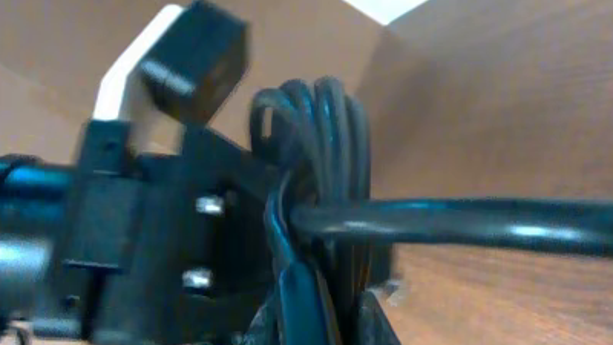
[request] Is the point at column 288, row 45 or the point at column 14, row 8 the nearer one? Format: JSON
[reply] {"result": "point at column 14, row 8"}
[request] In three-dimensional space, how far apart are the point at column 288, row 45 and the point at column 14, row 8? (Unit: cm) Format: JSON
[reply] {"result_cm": 43.2}
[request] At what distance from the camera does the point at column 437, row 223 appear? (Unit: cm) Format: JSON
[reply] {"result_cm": 8.1}
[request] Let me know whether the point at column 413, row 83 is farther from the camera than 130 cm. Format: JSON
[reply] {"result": false}
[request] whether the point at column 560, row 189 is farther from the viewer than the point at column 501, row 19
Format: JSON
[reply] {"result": false}
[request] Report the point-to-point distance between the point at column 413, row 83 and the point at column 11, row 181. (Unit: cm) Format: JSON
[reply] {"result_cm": 61.2}
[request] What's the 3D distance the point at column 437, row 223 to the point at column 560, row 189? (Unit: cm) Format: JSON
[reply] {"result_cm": 32.9}
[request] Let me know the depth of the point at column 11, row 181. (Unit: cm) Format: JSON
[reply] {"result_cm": 17.2}
